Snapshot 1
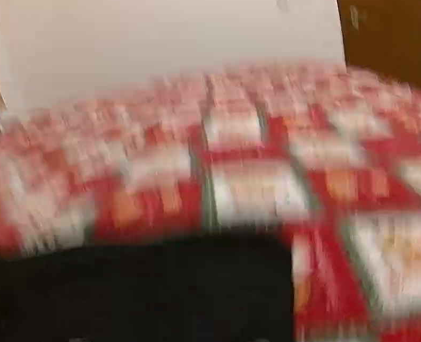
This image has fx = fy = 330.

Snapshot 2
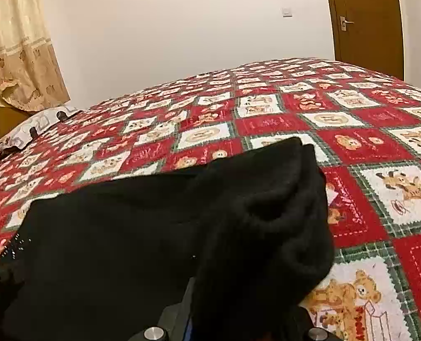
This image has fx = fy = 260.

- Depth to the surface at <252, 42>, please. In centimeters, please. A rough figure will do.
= 215
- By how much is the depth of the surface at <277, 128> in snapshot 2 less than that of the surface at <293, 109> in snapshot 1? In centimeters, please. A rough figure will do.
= 23
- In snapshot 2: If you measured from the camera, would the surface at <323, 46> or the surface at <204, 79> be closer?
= surface at <204, 79>
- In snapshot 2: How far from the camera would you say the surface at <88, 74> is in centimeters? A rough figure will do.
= 222
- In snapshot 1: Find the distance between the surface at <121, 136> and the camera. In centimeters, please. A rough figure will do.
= 60
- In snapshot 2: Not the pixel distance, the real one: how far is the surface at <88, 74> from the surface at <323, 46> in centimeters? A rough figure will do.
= 229
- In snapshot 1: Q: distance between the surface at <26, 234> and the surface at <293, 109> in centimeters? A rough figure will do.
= 47
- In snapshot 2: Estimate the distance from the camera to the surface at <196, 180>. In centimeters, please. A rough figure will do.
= 16
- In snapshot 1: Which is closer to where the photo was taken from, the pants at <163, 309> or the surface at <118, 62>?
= pants at <163, 309>
